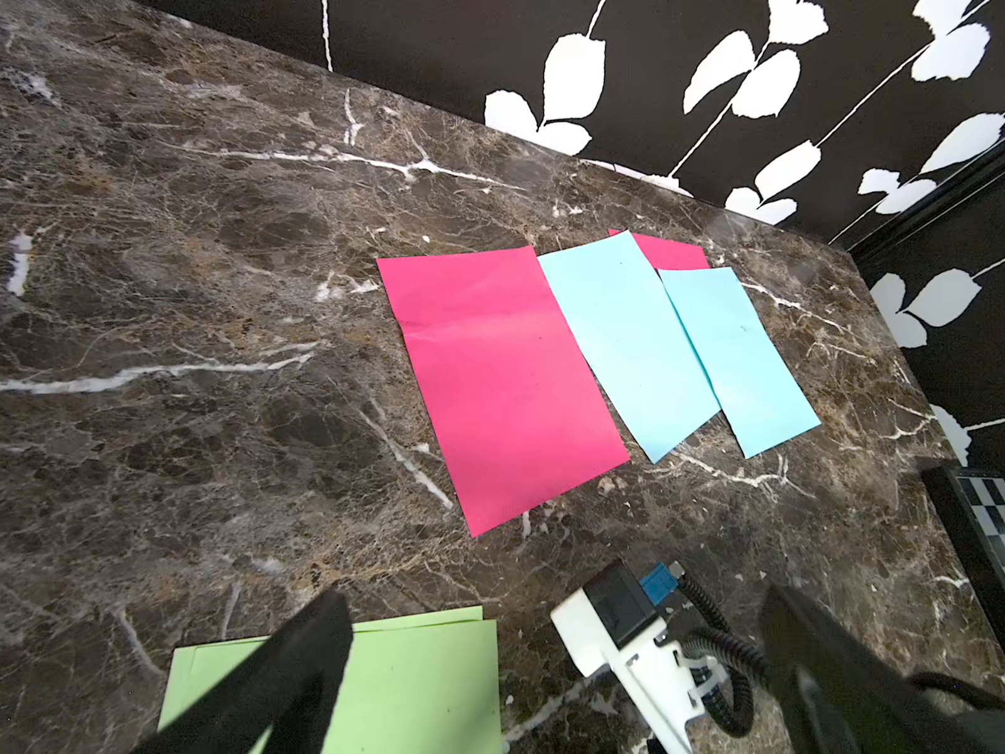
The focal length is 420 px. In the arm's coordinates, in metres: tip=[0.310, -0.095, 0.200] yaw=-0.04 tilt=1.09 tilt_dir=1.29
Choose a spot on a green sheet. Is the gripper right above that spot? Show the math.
Green sheet: at (417, 700)
Going straight down, the gripper lands at: (410, 634)
Error right in the picture ≈ 0.009 m
Error up in the picture ≈ -0.029 m
Picture right, in the arm's axes = (cos(yaw), sin(yaw)) = (cos(-0.04), sin(-0.04)) = (0.999, -0.040)
Picture up, in the arm's axes = (-sin(yaw), cos(yaw)) = (0.040, 0.999)
Move = error right · picture right + error up · picture up = 0.009 · (0.999, -0.040) + (-0.029) · (0.040, 0.999) = (0.008, -0.029) m
Target = tip + move = (0.310, -0.095) + (0.008, -0.029) = (0.318, -0.124) m
Distance to move = √(0.008² + (-0.029)²) = 0.030 m
Lined up (within 0.02 m)? 0.030 ≥ 0.02, so no
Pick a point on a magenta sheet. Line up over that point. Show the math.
Magenta sheet: at (517, 409)
Going straight down, the gripper lands at: (410, 634)
Error right in the picture ≈ 0.056 m
Error up in the picture ≈ 0.141 m
Picture right, in the arm's axes = (cos(yaw), sin(yaw)) = (cos(-0.04), sin(-0.04)) = (0.999, -0.040)
Picture up, in the arm's axes = (-sin(yaw), cos(yaw)) = (0.040, 0.999)
Move = error right · picture right + error up · picture up = 0.056 · (0.999, -0.040) + 0.141 · (0.040, 0.999) = (0.062, 0.139) m
Target = tip + move = (0.310, -0.095) + (0.062, 0.139) = (0.372, 0.044) m
Distance to move = √(0.062² + 0.139²) = 0.152 m
Already lined up (within 0.02 m)? 0.152 ≥ 0.02, so no
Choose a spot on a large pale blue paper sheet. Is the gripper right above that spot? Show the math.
Large pale blue paper sheet: at (605, 284)
Going straight down, the gripper lands at: (410, 634)
Error right in the picture ≈ 0.144 m
Error up in the picture ≈ 0.295 m
Picture right, in the arm's axes = (cos(yaw), sin(yaw)) = (cos(-0.04), sin(-0.04)) = (0.999, -0.040)
Picture up, in the arm's axes = (-sin(yaw), cos(yaw)) = (0.040, 0.999)
Move = error right · picture right + error up · picture up = 0.144 · (0.999, -0.040) + 0.295 · (0.040, 0.999) = (0.156, 0.289) m
Target = tip + move = (0.310, -0.095) + (0.156, 0.289) = (0.466, 0.194) m
Distance to move = √(0.156² + 0.289²) = 0.328 m
Lined up (within 0.02 m)? 0.328 ≥ 0.02, so no
